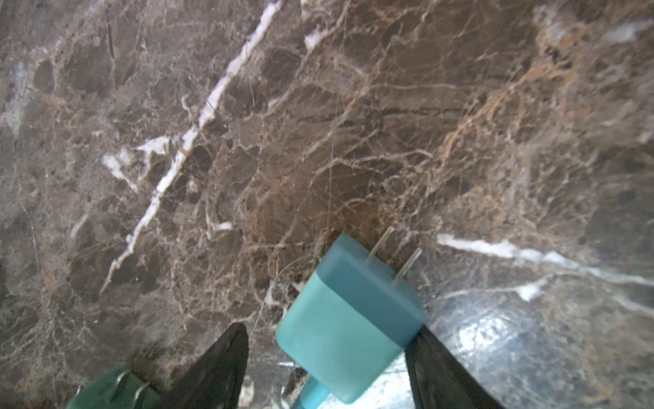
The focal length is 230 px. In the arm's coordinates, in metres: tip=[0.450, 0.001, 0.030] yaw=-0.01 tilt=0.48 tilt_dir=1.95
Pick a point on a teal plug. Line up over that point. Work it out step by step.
Teal plug: pixel (353, 321)
Where the gripper would land: (324, 332)
Gap right in the image ≈ 0.013 m
Gap up in the image ≈ 0.011 m
Image right, in the arm's axes = (cos(yaw), sin(yaw)) = (cos(-0.01), sin(-0.01)) = (1.000, -0.010)
Image up, in the arm's axes = (-sin(yaw), cos(yaw)) = (0.010, 1.000)
Move = gap right × image right + gap up × image up = 0.013 × (1.000, -0.010) + 0.011 × (0.010, 1.000) = (0.013, 0.011) m
Target = tip + move = (0.450, 0.001) + (0.013, 0.011) = (0.463, 0.012) m
Length of the move = √(0.013² + 0.011²) = 0.017 m
Lined up to begin with (within 0.02 m)? 0.017 < 0.02, so yes
